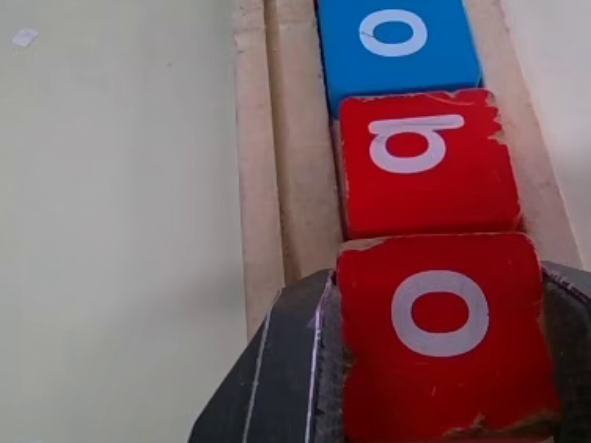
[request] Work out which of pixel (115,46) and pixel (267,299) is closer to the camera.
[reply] pixel (267,299)
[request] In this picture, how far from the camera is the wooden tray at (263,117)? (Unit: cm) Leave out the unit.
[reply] 12.9
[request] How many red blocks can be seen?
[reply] Two
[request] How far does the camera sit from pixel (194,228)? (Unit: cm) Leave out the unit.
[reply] 12.2
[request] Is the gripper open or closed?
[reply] The gripper is open, with its dark fingers spread apart on either side of a block.
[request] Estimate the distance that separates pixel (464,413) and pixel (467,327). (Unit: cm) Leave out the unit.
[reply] 1.2
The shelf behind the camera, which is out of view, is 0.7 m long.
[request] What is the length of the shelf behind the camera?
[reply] 0.7 m
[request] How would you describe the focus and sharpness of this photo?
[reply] The photo is a little soft and grainy, but the letters are still clear enough to read.
